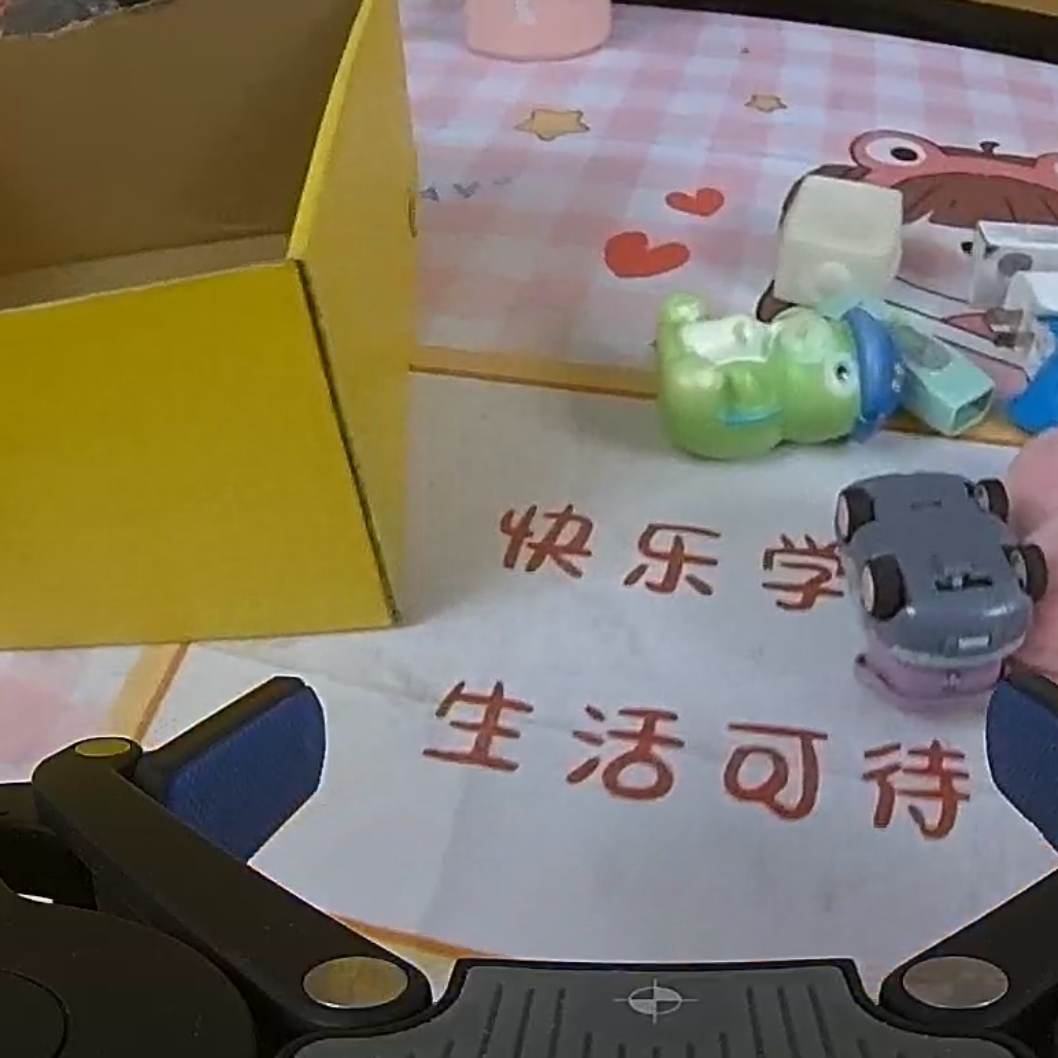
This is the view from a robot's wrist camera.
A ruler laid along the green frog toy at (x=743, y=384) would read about 0.073 m.
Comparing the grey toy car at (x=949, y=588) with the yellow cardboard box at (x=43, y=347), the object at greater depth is the grey toy car.
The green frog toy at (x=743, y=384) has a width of 0.042 m.
